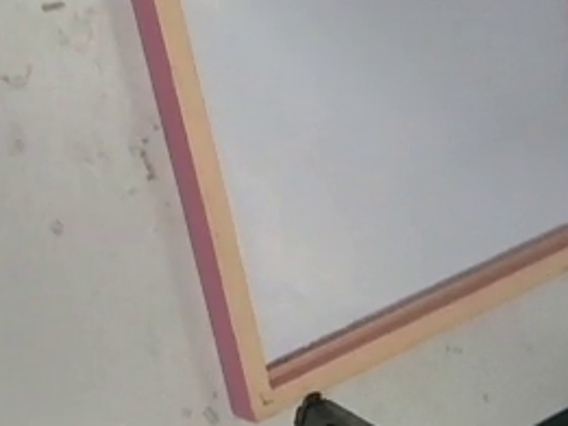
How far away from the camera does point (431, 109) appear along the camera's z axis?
629mm

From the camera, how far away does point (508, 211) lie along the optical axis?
674 mm

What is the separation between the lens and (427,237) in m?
0.630

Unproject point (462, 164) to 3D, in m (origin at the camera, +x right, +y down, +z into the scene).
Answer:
(0.107, -0.029, 0.646)

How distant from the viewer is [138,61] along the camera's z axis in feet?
1.634

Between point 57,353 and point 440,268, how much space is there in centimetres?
26.9

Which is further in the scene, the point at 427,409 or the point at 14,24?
the point at 427,409

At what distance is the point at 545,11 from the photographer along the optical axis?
0.686 m

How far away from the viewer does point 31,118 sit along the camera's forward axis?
461 mm

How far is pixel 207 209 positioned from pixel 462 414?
0.256 metres

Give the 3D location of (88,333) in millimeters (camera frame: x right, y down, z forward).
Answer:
(-102, 63, 484)

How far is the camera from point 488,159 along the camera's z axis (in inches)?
26.02

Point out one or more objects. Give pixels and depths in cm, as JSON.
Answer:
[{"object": "board", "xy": [371, 101], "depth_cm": 59.8}]

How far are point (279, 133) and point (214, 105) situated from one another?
0.047 m

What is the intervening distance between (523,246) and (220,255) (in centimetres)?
24.9

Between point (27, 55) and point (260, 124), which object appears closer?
point (27, 55)

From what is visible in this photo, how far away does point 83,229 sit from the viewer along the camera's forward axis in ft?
1.579
